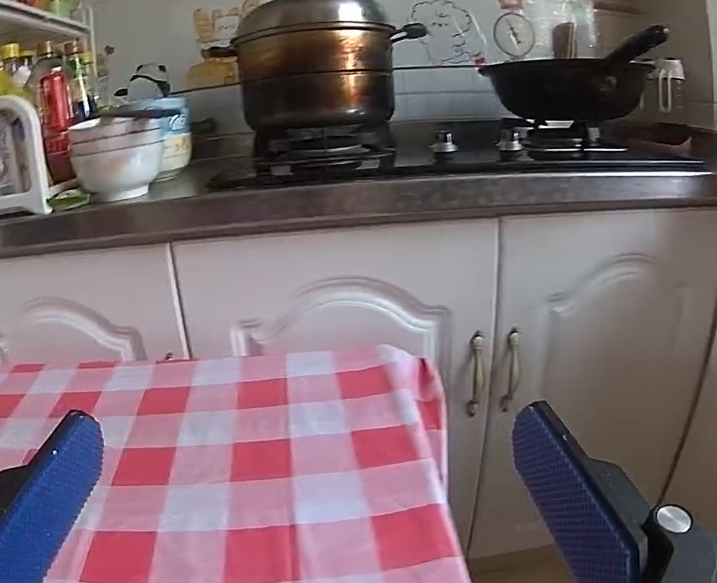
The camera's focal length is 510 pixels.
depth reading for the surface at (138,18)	94cm.
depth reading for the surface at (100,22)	93cm.
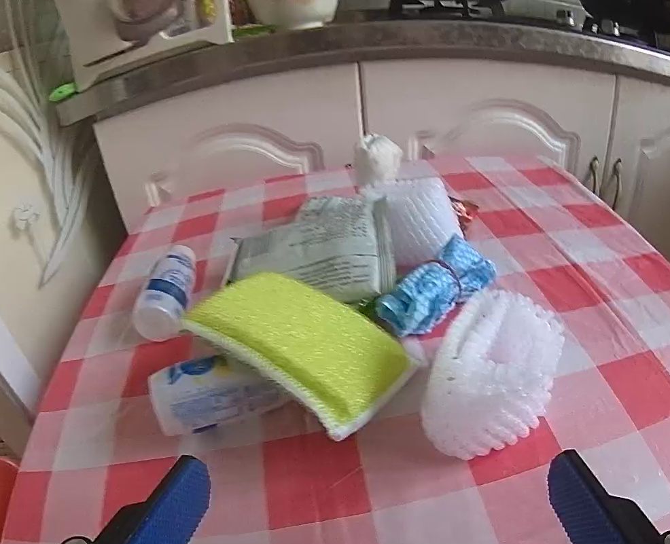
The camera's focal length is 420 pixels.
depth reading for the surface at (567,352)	25cm.
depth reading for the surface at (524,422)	19cm.
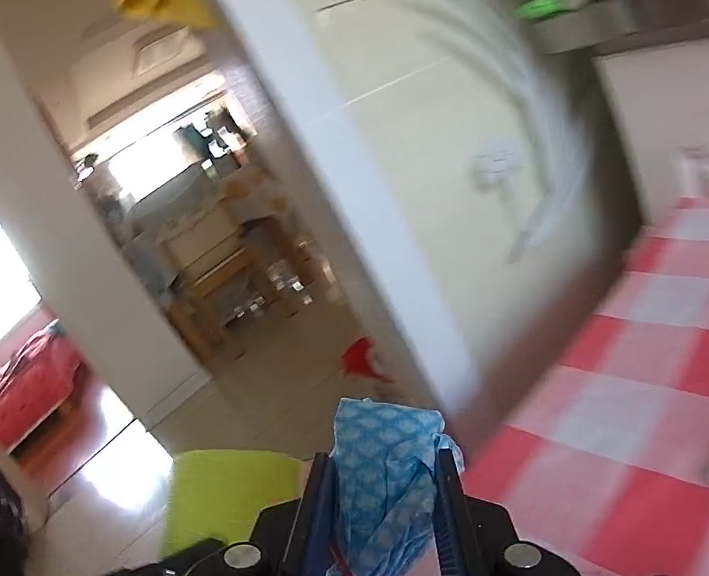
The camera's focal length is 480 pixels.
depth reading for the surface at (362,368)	123cm.
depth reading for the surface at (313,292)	258cm.
